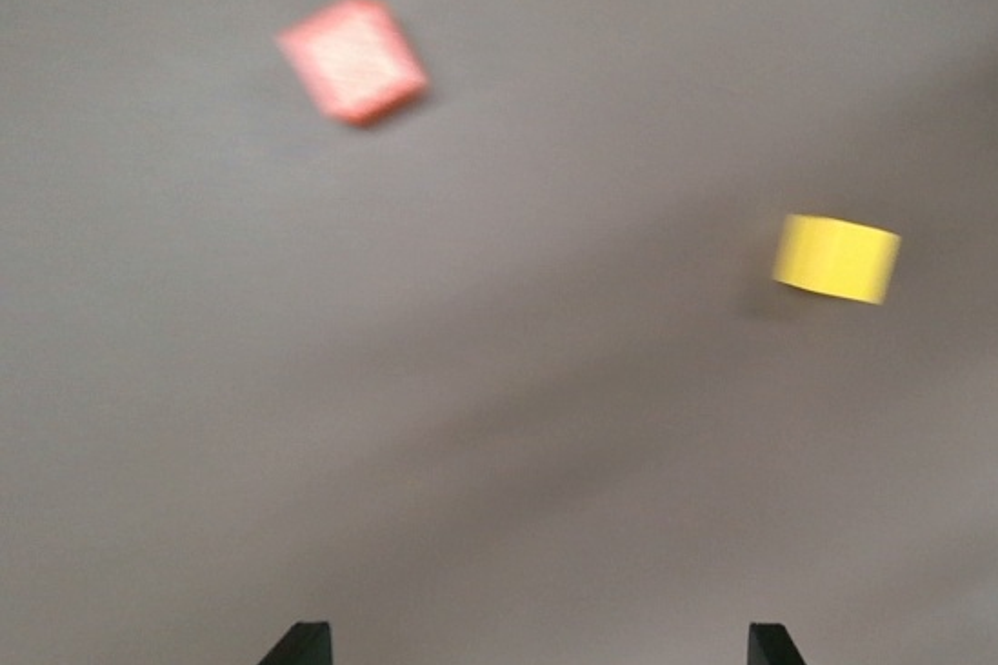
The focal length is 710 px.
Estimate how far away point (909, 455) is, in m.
0.588
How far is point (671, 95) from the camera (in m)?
0.473
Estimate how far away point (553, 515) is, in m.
0.533
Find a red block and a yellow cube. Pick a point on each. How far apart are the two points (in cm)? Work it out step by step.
Red block: at (349, 53), depth ≈ 38.5 cm
Yellow cube: at (829, 255), depth ≈ 48.1 cm
Difference across the image ≈ 31.2 cm
Depth difference = 48.1 - 38.5 = 9.6 cm
Distance = √(difference across the image² + depth difference²) = √(31.2² + 9.6²) = 32.6 cm
